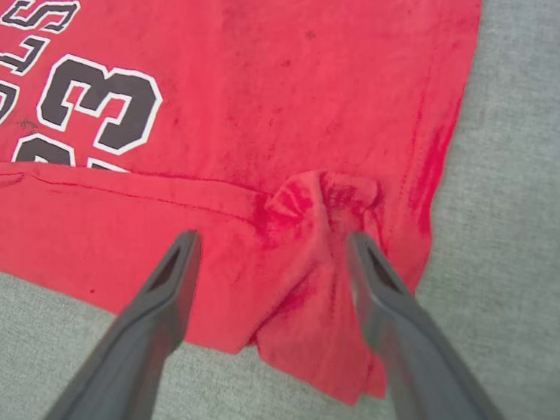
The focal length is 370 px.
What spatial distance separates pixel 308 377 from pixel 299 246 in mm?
50

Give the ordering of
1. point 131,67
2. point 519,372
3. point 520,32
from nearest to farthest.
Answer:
point 519,372 < point 520,32 < point 131,67

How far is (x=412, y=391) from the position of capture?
2.62 inches

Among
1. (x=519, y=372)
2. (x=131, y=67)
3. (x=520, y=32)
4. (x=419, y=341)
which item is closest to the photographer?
(x=419, y=341)

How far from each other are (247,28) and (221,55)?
0.020 m

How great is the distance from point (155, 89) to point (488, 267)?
0.575 feet

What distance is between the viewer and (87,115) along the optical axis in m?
0.197

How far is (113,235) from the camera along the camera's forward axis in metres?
0.176

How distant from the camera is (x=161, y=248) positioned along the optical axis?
0.167 m

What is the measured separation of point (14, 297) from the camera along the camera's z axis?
190mm

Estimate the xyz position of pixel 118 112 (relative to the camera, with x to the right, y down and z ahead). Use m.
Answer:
(-0.085, -0.051, 0.191)

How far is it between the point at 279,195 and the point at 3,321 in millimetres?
170

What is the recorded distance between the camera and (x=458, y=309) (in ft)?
0.472

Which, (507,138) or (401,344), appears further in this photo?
(507,138)

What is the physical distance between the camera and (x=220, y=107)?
176mm

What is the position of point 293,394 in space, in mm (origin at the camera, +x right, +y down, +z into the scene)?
(6, 77, 151)

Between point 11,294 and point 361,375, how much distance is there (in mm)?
186

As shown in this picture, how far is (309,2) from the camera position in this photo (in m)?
0.187

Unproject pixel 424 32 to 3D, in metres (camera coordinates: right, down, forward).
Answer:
(0.067, -0.083, 0.174)

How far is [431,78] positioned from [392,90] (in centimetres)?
1.7

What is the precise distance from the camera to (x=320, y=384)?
0.138 meters

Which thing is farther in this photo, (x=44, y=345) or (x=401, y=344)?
(x=44, y=345)

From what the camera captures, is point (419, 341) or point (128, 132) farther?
point (128, 132)
